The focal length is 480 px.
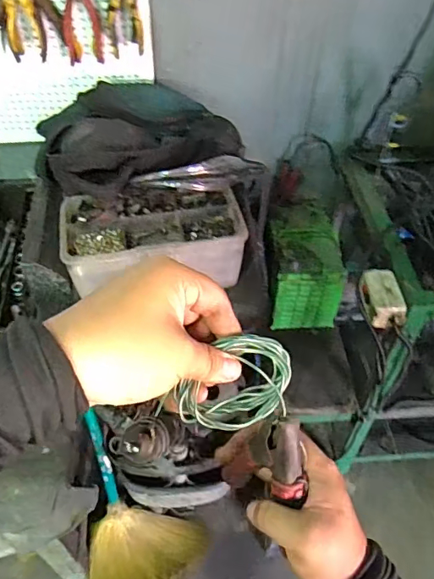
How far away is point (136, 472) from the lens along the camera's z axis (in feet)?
3.785

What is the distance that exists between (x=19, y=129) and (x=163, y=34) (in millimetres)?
383

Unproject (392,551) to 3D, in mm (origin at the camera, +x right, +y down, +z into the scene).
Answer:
(436, 648, 1165)

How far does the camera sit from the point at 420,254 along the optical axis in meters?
1.058

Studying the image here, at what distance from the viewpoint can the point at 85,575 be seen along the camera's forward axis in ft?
3.937

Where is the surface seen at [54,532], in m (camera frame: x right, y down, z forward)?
(-0.316, 0.472, 0.936)

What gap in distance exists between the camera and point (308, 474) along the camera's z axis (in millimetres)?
326

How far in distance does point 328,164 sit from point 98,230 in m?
0.750

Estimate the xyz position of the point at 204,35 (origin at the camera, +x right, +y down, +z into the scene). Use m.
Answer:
(-0.026, -0.539, 1.042)

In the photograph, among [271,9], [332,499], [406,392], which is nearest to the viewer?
[332,499]

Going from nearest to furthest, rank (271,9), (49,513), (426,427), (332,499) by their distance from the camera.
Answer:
(332,499)
(49,513)
(271,9)
(426,427)

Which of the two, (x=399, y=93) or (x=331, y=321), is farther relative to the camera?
(x=331, y=321)

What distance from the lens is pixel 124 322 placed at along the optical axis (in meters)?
0.228

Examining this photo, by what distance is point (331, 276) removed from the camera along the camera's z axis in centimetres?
113.2

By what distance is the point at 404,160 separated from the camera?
1.105 meters

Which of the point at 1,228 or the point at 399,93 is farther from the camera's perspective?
the point at 1,228

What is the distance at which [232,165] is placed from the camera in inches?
32.39

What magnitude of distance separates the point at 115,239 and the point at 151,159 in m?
0.149

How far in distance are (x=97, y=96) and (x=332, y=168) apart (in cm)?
63.9

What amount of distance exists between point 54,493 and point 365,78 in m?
1.089

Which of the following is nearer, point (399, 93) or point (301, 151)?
point (399, 93)

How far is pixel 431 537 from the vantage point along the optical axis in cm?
126.0

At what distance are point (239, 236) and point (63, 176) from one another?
0.302 meters
